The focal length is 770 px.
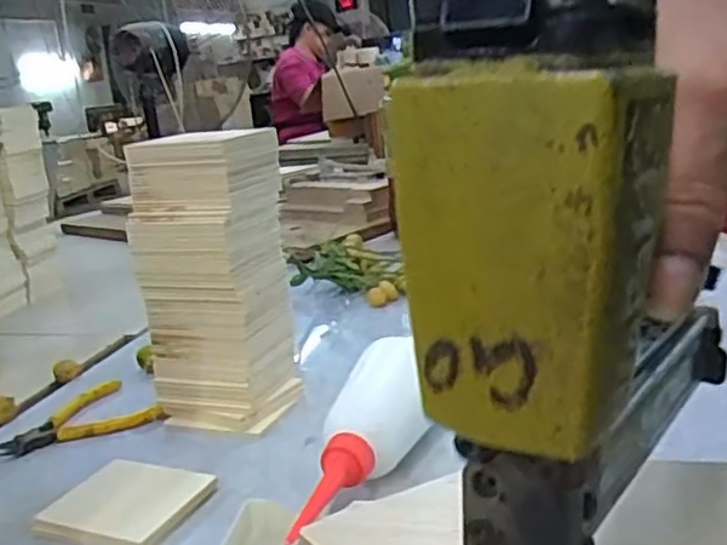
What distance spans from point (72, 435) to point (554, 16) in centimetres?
52.9

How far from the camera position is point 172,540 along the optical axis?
430 millimetres

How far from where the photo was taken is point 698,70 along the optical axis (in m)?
0.193

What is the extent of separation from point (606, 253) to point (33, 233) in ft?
3.148

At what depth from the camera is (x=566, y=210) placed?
14.7 centimetres

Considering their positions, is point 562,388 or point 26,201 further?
point 26,201

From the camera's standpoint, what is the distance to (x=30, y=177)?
3.176 ft

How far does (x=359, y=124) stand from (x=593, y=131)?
213.8 cm

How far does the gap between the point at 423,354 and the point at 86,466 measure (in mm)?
433

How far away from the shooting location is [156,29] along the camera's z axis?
7.038 ft

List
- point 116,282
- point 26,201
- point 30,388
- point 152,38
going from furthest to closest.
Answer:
point 152,38, point 116,282, point 26,201, point 30,388

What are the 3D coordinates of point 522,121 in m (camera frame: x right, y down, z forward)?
(0.030, -0.028, 0.146)

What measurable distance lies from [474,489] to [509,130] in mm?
93

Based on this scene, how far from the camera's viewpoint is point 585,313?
0.152 m

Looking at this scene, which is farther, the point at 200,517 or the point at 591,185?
the point at 200,517

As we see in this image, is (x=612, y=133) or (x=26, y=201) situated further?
(x=26, y=201)

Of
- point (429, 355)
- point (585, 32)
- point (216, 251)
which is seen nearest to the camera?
point (585, 32)

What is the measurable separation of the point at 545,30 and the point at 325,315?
0.674m

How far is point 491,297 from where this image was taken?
0.159 meters

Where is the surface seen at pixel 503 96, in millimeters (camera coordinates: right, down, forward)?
(26, -33, 147)

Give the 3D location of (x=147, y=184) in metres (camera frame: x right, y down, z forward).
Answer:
(-0.153, -0.062, 0.543)

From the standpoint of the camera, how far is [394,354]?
519 millimetres

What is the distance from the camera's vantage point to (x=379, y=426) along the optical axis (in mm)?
459
